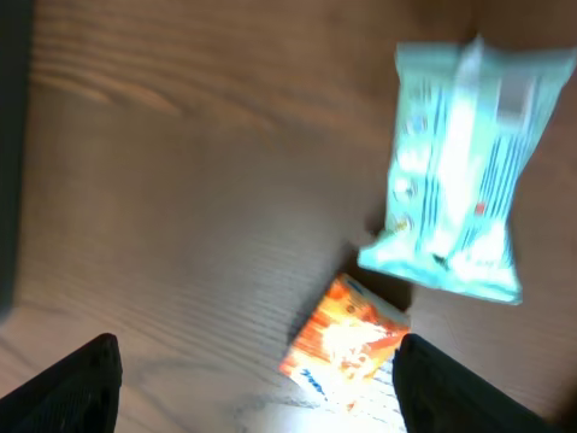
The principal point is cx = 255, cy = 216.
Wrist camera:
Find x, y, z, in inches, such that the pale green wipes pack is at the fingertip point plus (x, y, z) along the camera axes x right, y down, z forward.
(4.6, -3.8, 4.2)
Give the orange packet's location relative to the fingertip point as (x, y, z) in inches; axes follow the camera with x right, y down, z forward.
(2.3, 1.3, 5.3)
